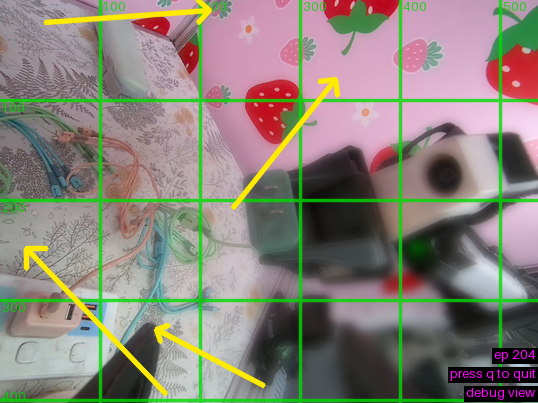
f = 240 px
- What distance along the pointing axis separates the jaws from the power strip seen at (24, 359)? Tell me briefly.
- 7.2cm ahead.
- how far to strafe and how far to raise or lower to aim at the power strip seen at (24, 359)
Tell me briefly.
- Shift it 19.6cm to the left and 12.7cm down.
